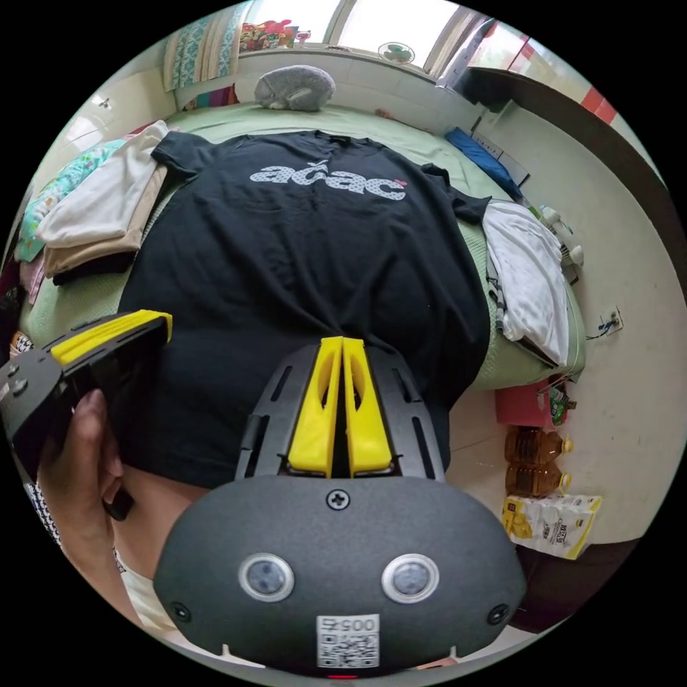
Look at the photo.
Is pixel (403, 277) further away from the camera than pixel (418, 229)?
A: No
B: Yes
A
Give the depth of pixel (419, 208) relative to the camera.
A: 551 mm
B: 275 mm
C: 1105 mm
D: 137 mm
B
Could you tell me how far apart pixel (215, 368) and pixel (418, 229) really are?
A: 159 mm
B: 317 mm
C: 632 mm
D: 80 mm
B
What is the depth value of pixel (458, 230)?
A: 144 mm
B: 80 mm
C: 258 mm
C
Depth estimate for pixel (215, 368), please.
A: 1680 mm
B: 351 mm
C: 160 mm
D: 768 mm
C
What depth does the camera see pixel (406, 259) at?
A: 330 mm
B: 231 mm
B
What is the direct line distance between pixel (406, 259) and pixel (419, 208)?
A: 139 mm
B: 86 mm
A
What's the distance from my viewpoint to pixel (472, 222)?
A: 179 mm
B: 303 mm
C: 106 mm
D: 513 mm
B
